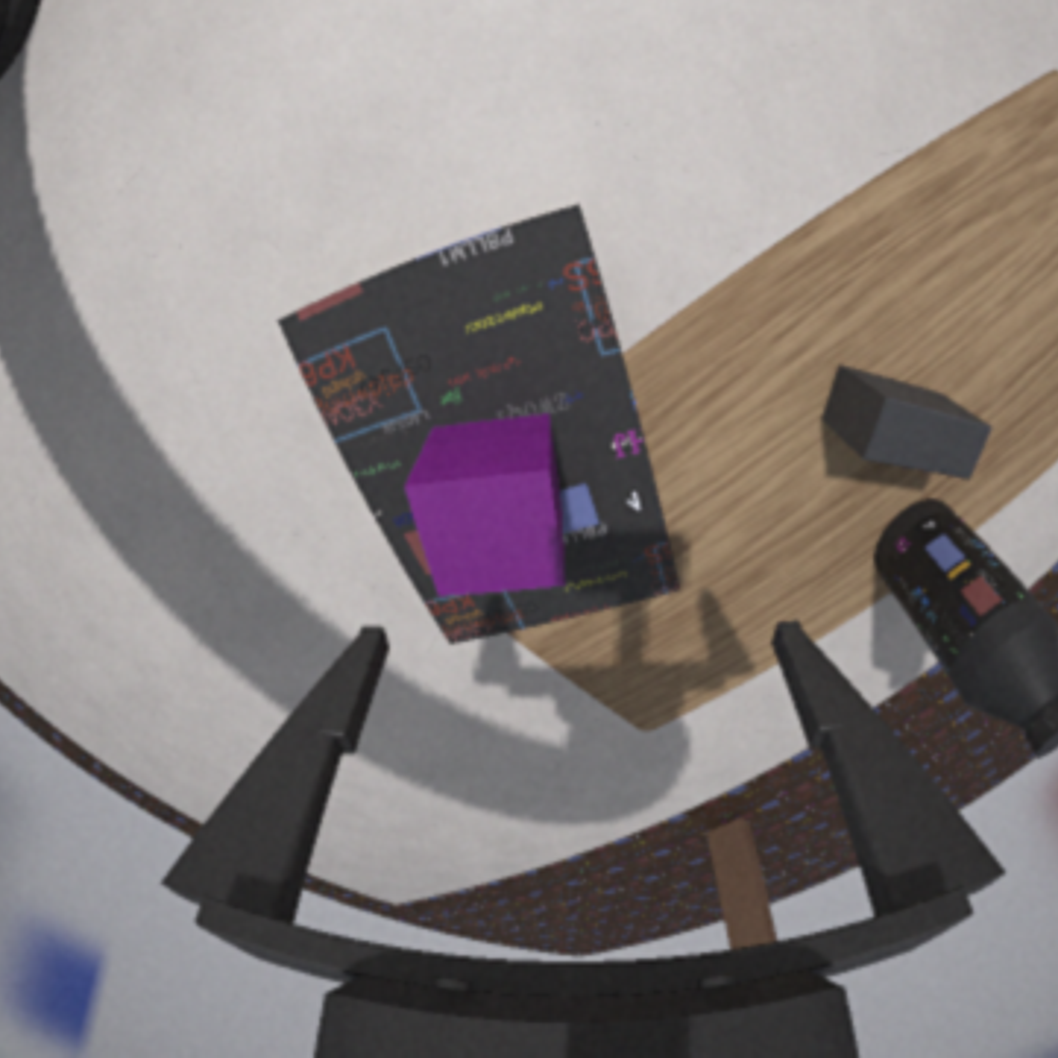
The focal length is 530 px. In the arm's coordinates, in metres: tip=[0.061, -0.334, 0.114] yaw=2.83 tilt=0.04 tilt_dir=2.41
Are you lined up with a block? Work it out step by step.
Block: pixel (490, 505)
Going straight down, the gripper lands at: (566, 432)
Gap right in the image ≈ -0.028 m
Gap up in the image ≈ -0.004 m
Image right, in the arm's axes = (cos(yaw), sin(yaw)) = (cos(2.83), sin(2.83)) = (-0.952, 0.307)
Image up, in the arm's axes = (-sin(yaw), cos(yaw)) = (-0.307, -0.952)
Move = gap right · image right + gap up · image up = -0.028 · (-0.952, 0.307) + (-0.004) · (-0.307, -0.952) = (0.028, -0.005) m
Goal = tip + move = (0.061, -0.334) + (0.028, -0.005) = (0.089, -0.339) m
Length of the move = √(0.028² + (-0.005)²) = 0.028 m
Lined up (within 0.02 m)? 0.028 ≥ 0.02, so no
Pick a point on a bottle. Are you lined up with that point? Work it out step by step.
Bottle: pixel (980, 622)
Going straight down, the gripper lands at: (566, 432)
Gap right in the image ≈ 0.191 m
Gap up in the image ≈ -0.061 m
Image right, in the arm's axes = (cos(yaw), sin(yaw)) = (cos(2.83), sin(2.83)) = (-0.952, 0.307)
Image up, in the arm's axes = (-sin(yaw), cos(yaw)) = (-0.307, -0.952)
Move = gap right · image right + gap up · image up = 0.191 · (-0.952, 0.307) + (-0.061) · (-0.307, -0.952) = (-0.163, 0.117) m
Goal = tip + move = (0.061, -0.334) + (-0.163, 0.117) = (-0.102, -0.217) m
Length of the move = √((-0.163)² + 0.117²) = 0.201 m
Lined up (within 0.02 m)? 0.201 ≥ 0.02, so no
